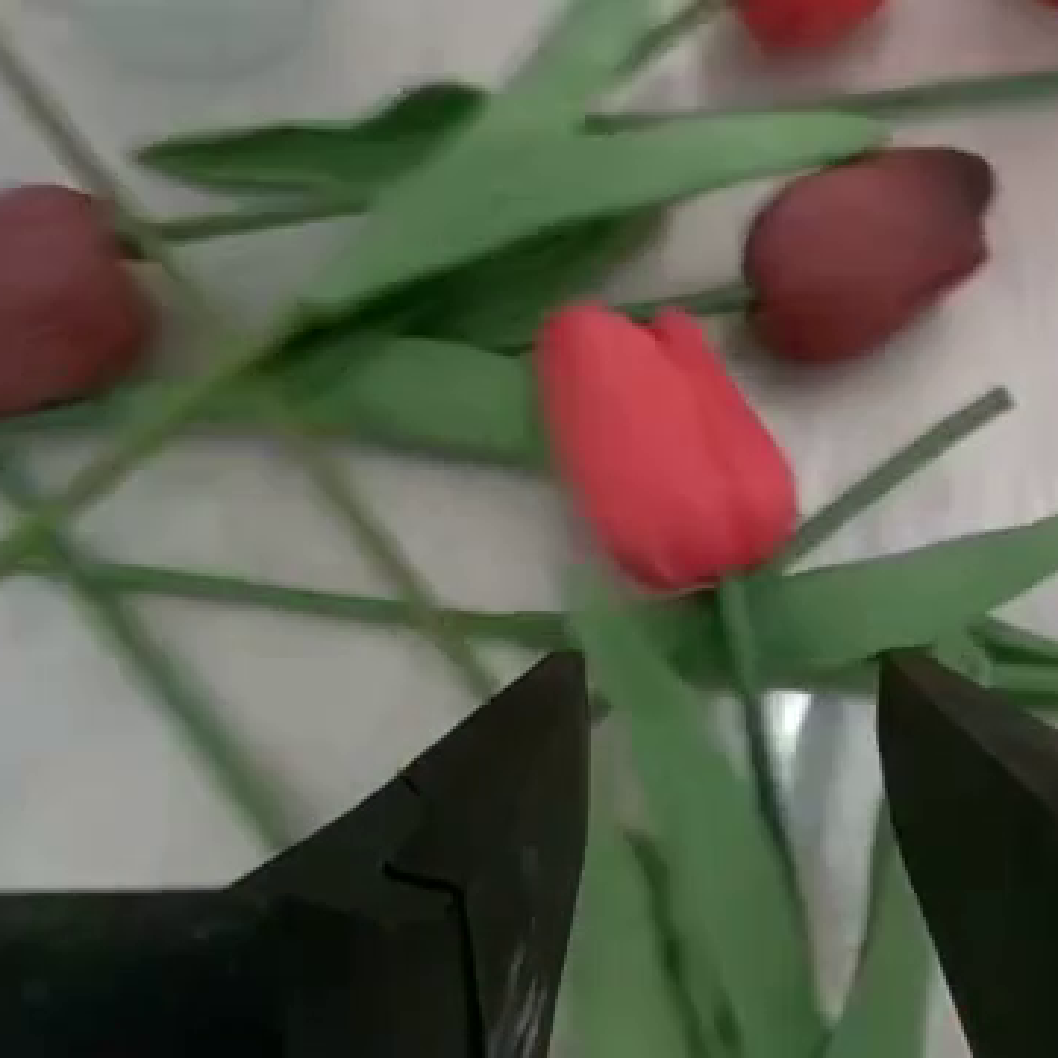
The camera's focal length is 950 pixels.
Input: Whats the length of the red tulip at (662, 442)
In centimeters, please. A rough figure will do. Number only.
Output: 5
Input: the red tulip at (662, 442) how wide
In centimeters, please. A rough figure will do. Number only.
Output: 3
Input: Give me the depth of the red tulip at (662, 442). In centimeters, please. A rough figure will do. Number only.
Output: 14
